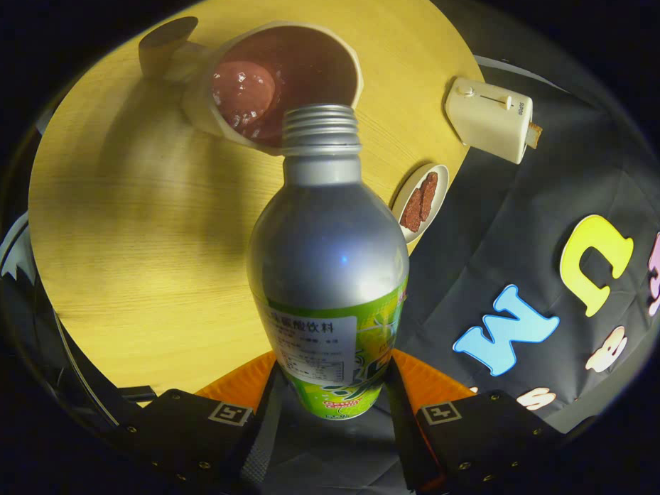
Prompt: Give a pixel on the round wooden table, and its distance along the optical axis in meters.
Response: (141, 265), 0.20 m

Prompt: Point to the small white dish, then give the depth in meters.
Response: (420, 201), 0.45 m

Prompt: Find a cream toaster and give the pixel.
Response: (491, 117)

